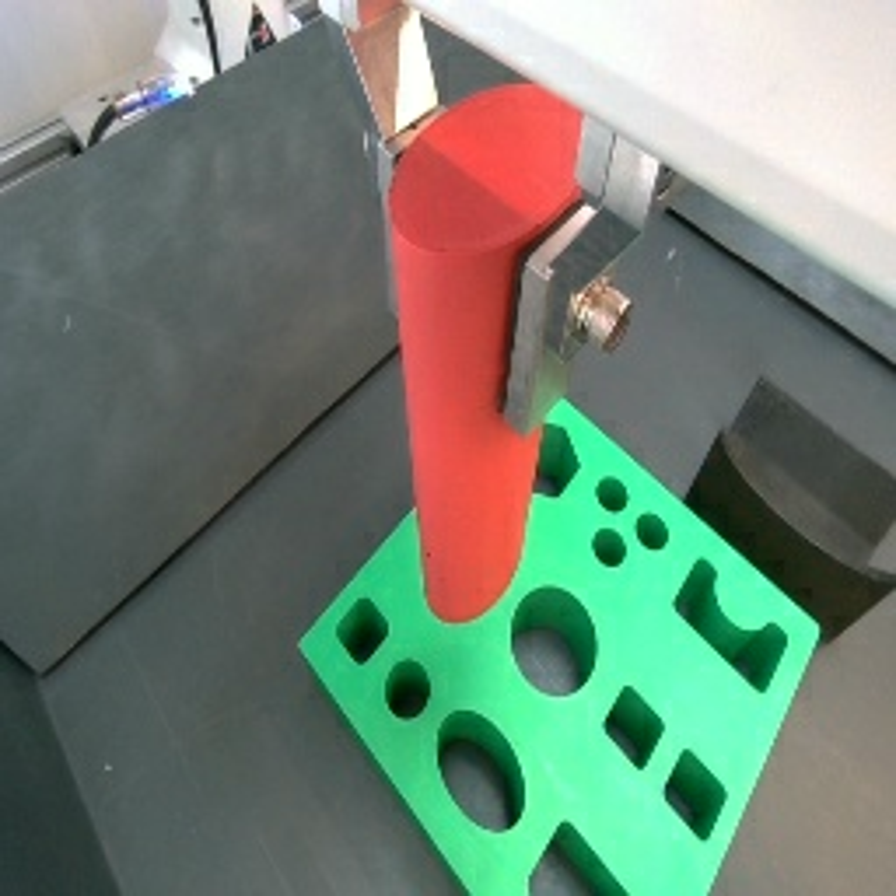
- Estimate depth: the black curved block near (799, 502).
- 0.415 m
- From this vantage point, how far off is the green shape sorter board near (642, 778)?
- 0.298 m
